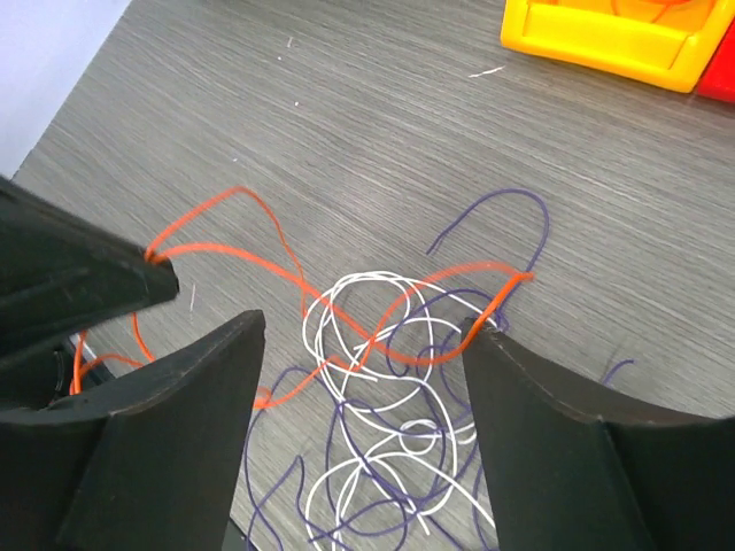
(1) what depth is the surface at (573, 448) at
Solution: 2.6 in
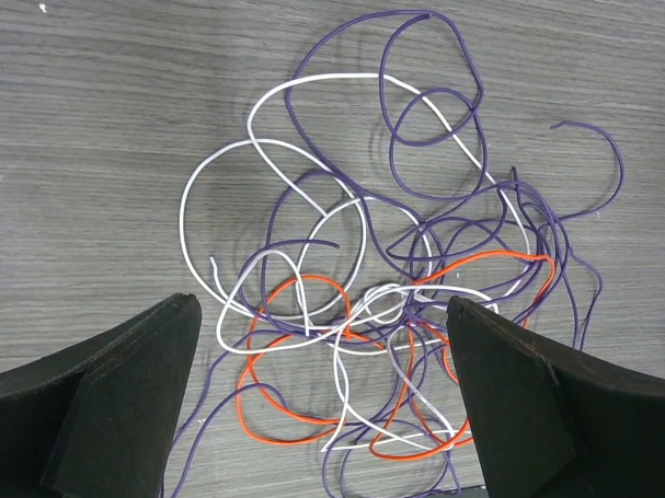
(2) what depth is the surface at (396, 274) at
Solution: 9.8 in
